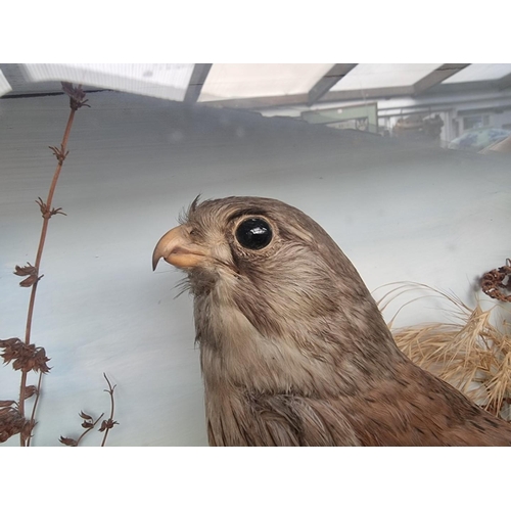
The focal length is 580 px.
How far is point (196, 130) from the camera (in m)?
0.17
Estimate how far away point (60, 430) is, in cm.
17.0
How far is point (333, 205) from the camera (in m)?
0.17
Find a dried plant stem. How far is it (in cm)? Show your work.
Pixel: (40, 248)
Endpoints: (21, 445), (67, 92)
Apparent size = √((67 - 21)² + (445 - 92)²) = 356 px
Physical size ≈ 10.5 cm
Distance from the camera = focal length · physical size / apparent size = 580 · 10.5 / 356 = 17.1 cm
